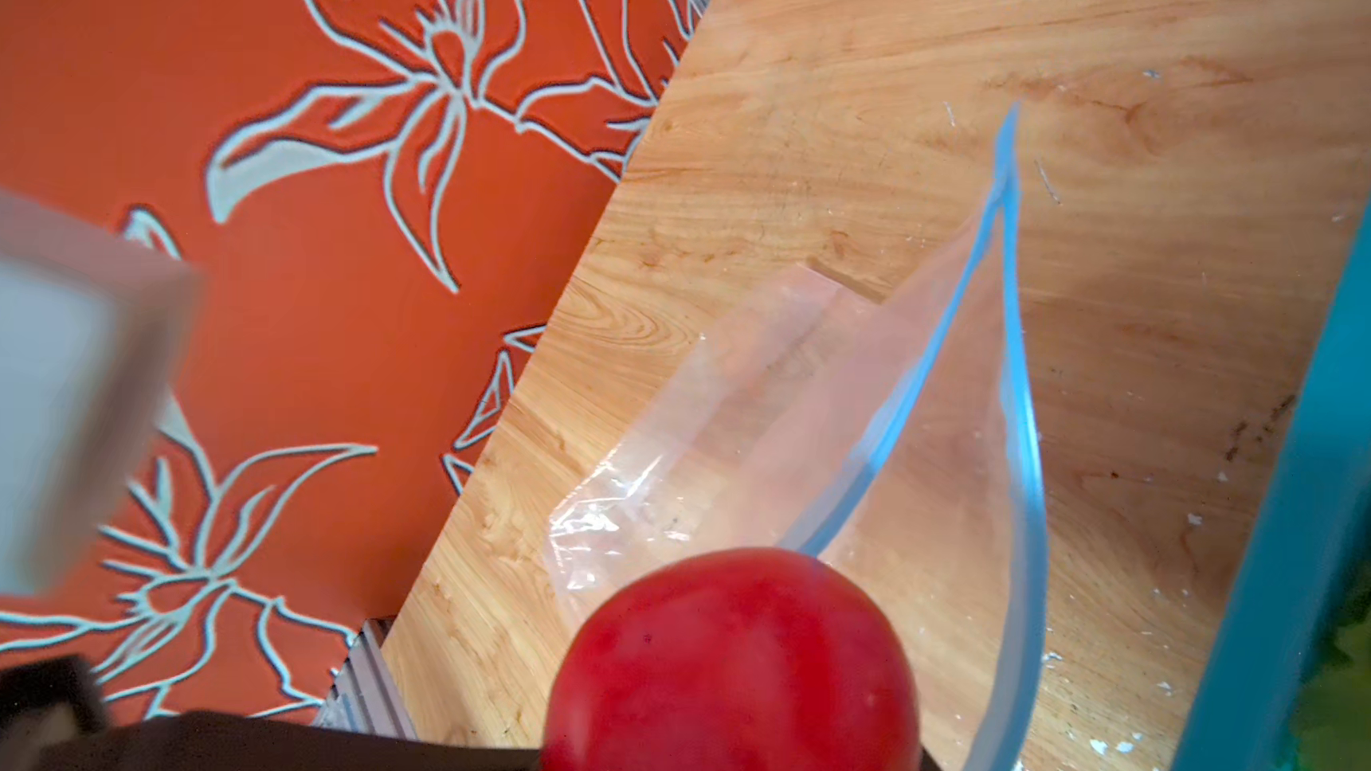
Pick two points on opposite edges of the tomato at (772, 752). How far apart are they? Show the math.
Real size ≈ 5.2 cm
Edge pixels: (542, 752), (920, 752)
Apparent size = 920 − 542 = 378 px
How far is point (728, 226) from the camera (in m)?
0.423
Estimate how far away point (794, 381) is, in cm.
34.2
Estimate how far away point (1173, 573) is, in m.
0.209
